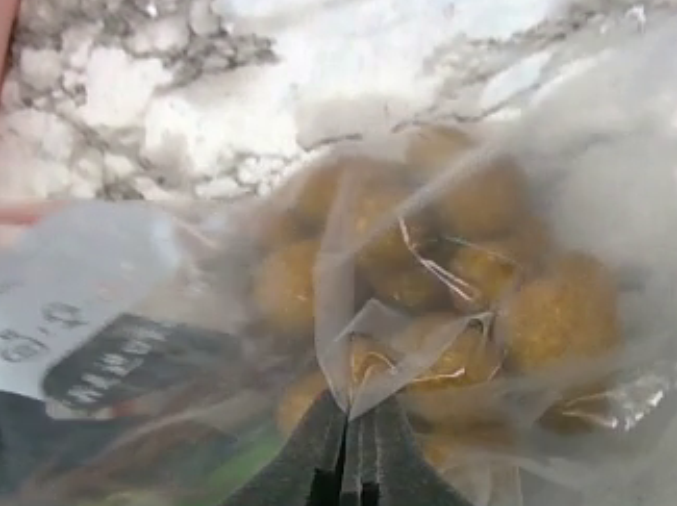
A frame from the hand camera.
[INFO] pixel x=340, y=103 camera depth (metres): 0.331
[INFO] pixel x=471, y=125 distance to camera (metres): 0.295
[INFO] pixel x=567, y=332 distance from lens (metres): 0.216
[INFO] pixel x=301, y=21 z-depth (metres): 0.353
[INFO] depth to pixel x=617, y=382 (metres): 0.232
